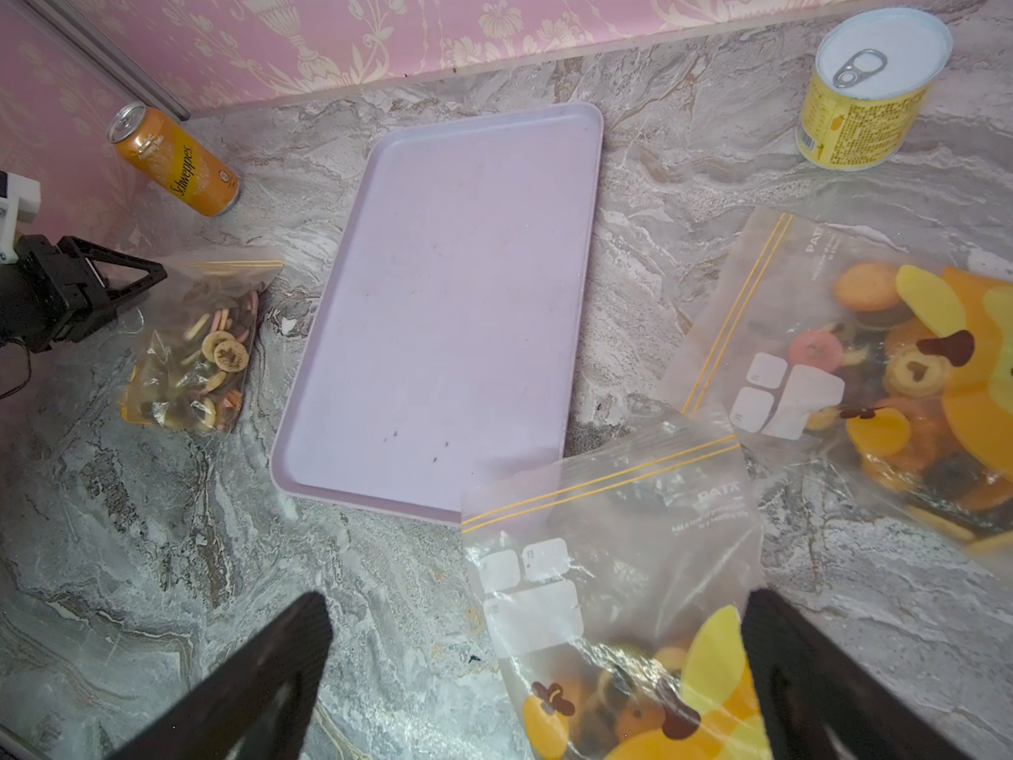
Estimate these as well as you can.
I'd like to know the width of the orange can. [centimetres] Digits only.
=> 6.2
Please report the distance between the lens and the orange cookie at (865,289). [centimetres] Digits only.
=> 28.0
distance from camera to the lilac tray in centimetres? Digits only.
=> 37.0
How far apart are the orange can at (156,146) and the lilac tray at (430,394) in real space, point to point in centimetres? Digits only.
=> 41.9
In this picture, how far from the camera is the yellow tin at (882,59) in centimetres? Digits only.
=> 28.4
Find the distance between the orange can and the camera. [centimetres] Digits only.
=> 46.6
